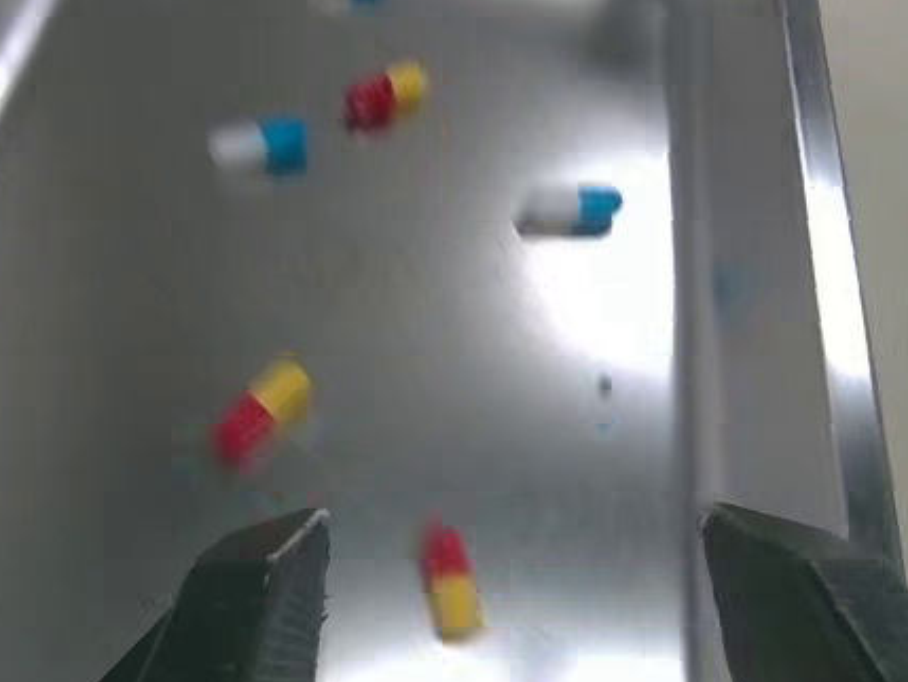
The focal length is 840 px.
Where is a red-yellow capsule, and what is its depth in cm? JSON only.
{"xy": [447, 583], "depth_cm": 14.5}
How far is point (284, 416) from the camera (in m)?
0.156
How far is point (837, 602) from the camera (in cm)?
6.9
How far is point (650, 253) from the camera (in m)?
0.185
